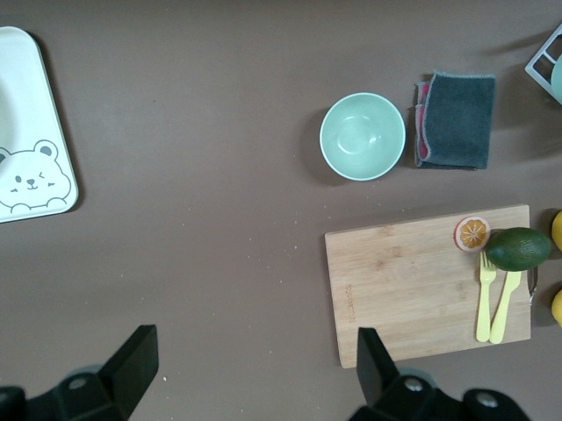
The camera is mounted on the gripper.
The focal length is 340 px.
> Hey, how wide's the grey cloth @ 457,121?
Approximately 118mm.
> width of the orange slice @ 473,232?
Approximately 59mm.
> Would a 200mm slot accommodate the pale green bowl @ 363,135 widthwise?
Yep.
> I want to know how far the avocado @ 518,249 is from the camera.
Approximately 487mm.
